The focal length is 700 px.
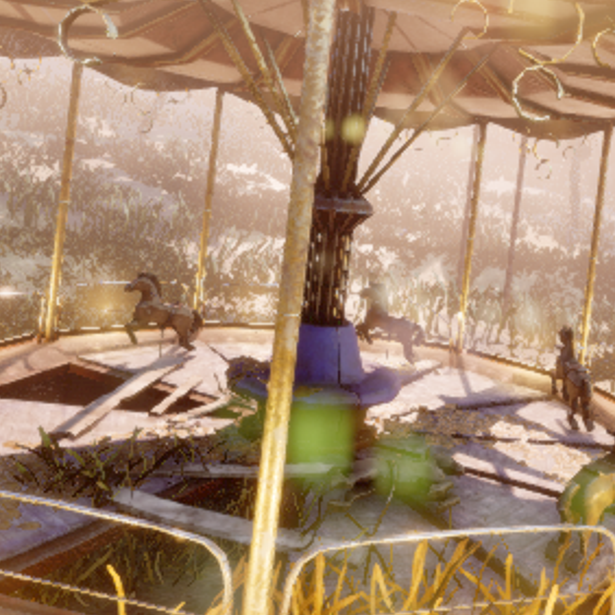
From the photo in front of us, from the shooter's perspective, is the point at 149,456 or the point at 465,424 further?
the point at 465,424

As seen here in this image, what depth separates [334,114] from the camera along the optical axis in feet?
21.1

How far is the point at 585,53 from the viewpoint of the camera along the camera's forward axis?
4.53 metres

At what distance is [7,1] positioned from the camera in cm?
527

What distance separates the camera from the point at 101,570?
18.1 feet

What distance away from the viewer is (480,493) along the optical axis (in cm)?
570

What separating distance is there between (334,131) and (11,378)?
4.25 m

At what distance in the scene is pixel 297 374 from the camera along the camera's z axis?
6.52 meters

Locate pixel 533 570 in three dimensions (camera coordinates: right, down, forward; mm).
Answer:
(1465, 1653, 4534)

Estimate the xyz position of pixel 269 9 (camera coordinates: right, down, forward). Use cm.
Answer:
(-37, -301, 686)

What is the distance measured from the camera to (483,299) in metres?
20.6

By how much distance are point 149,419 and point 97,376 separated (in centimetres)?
180

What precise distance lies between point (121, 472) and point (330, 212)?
2.62 meters

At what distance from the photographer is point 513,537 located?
16.4 ft

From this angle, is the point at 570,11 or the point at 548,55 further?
the point at 548,55

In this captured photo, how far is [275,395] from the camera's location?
3079 mm

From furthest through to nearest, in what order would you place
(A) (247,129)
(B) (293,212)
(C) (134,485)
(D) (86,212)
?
(A) (247,129)
(D) (86,212)
(C) (134,485)
(B) (293,212)

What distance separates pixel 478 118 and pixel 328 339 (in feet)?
14.0

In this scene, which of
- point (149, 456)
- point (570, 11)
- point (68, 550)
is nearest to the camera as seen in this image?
point (570, 11)

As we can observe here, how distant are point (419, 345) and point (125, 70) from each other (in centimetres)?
518

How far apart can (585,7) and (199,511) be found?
4.09 m

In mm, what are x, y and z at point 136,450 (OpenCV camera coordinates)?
(-1307, 1097, 6181)

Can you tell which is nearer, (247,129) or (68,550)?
(68,550)
